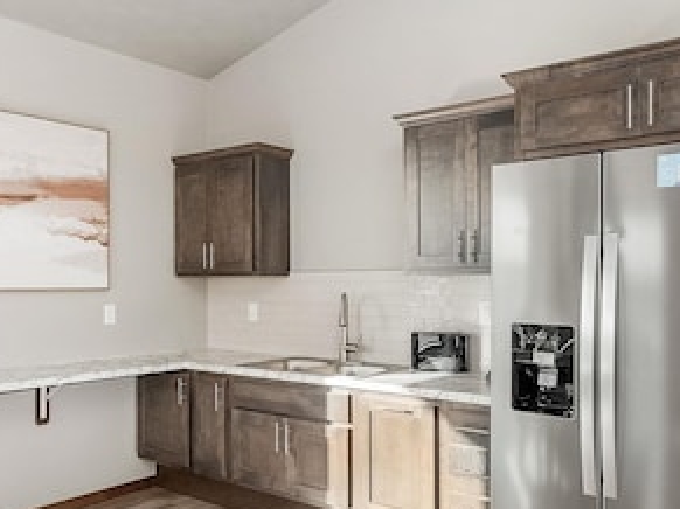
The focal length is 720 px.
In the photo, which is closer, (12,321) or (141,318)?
(12,321)

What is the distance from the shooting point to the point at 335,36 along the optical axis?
450 centimetres

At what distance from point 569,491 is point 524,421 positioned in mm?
284

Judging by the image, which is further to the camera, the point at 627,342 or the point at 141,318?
the point at 141,318

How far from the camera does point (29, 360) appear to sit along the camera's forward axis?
395 cm

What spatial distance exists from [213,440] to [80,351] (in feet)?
3.19

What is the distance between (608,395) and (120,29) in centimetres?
334

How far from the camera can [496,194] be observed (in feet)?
9.33

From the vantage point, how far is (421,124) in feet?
12.5

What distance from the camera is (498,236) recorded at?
284 centimetres

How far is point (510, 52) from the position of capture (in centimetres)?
385

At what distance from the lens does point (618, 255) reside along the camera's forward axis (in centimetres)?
256

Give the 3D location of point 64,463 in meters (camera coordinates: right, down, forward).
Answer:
(-1.63, 1.23, 4.10)

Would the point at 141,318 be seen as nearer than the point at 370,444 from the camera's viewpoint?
No

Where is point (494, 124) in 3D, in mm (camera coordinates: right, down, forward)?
(734, -623, 3558)

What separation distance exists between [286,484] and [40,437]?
144cm

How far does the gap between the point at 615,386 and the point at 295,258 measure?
2.48m

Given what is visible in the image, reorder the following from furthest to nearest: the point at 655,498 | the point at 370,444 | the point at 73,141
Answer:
the point at 73,141 > the point at 370,444 > the point at 655,498

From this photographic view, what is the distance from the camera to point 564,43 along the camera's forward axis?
367 centimetres

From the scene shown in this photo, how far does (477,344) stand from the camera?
3.88 meters

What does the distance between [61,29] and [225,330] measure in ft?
7.18

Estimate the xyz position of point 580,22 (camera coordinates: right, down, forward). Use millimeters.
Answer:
(1157, -1125, 3627)

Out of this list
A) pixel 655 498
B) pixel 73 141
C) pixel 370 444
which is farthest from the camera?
pixel 73 141
